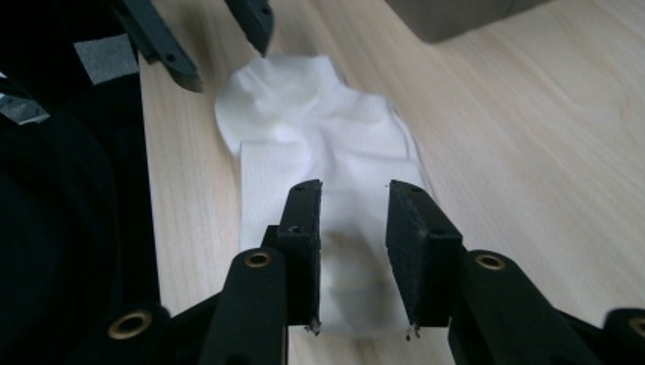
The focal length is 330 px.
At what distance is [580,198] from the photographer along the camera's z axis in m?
0.148

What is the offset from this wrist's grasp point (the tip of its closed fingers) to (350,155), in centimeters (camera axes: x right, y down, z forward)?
(0.5, -1.9, 4.6)

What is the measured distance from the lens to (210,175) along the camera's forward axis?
0.181 m

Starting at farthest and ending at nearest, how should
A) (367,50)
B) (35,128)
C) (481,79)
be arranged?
(35,128)
(367,50)
(481,79)

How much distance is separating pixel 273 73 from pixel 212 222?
0.291ft

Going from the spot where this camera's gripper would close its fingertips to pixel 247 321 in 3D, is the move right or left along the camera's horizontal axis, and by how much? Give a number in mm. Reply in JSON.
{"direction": "left", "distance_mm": 21}

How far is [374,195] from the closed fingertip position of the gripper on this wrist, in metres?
0.031

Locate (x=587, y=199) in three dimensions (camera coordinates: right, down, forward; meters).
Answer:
(0.119, 0.008, 0.147)

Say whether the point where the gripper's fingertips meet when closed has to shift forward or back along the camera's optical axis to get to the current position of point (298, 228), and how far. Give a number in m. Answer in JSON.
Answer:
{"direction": "back", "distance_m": 0.038}

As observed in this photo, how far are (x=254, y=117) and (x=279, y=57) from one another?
42mm

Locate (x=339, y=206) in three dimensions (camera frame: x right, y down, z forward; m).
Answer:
(0.007, 0.010, 0.134)

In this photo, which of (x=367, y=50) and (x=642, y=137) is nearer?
(x=642, y=137)

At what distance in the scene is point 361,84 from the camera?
198 millimetres

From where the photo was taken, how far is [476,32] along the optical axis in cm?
20.6

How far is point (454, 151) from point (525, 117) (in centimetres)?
4.4

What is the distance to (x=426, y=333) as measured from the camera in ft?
0.422

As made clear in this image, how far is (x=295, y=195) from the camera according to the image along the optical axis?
0.296 feet

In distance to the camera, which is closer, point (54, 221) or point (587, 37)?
point (587, 37)

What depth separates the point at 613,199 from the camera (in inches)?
5.74

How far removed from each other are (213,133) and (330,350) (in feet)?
0.440

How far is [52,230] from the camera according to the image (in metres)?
0.218

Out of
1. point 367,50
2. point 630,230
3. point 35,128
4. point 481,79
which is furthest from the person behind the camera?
point 35,128

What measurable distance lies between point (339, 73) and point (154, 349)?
0.595 feet

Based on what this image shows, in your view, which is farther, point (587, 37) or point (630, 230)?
point (587, 37)

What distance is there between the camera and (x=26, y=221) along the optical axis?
0.703 feet

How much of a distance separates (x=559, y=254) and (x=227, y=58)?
22.0 cm

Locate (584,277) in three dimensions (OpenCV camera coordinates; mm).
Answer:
(106, 39, 133)
